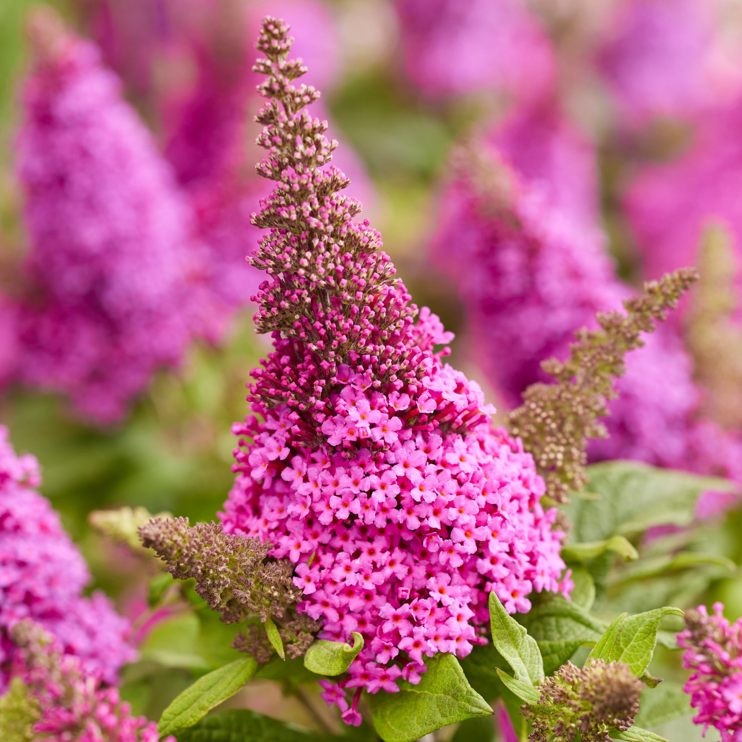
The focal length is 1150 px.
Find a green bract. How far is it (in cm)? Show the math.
Location: (331, 655)
Endpoints: (304, 665), (363, 644)
Size in the image = √((363 - 304)² + (665 - 644)²) = 63 px
Actual size ≈ 1.5 cm
Distance = focal length × actual size / size in the image = 1150 × 1.5 / 63 = 27.4 cm
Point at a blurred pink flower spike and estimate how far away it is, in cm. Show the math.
Location: (97, 236)
Endpoints: (50, 16), (121, 414)
Size in the image = √((121 - 50)² + (414 - 16)²) = 404 px
Actual size ≈ 17.7 cm
Distance = focal length × actual size / size in the image = 1150 × 17.7 / 404 = 50.4 cm
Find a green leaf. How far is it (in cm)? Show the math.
Location: (636, 499)
Endpoints: (564, 513), (735, 484)
Size in the image = √((735 - 564)² + (513 - 484)²) = 173 px
Actual size ≈ 5.6 cm
Distance = focal length × actual size / size in the image = 1150 × 5.6 / 173 = 37.2 cm
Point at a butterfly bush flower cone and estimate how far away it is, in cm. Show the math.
Location: (371, 428)
Endpoints: (268, 18), (450, 651)
Size in the image = √((450 - 268)² + (651 - 18)²) = 659 px
Actual size ≈ 16.7 cm
Distance = focal length × actual size / size in the image = 1150 × 16.7 / 659 = 29.1 cm
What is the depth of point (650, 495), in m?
0.38
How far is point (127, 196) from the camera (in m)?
0.50
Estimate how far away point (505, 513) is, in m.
0.29
